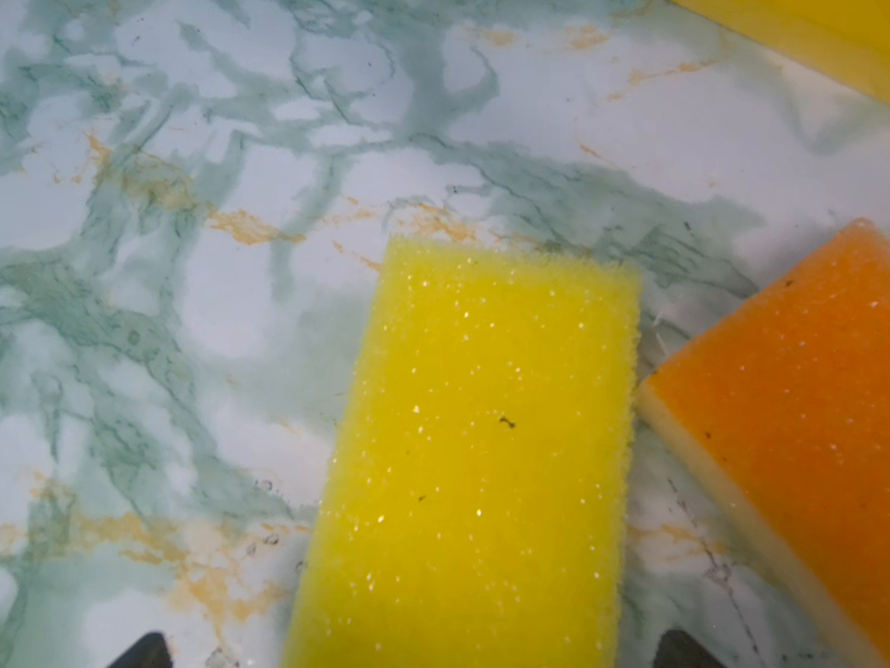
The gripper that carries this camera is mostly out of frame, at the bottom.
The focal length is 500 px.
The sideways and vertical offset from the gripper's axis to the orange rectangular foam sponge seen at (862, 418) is 0.109 m right and 0.027 m up.
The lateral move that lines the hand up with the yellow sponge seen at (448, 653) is 0.011 m right.
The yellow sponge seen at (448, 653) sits 0.108 m from the camera.
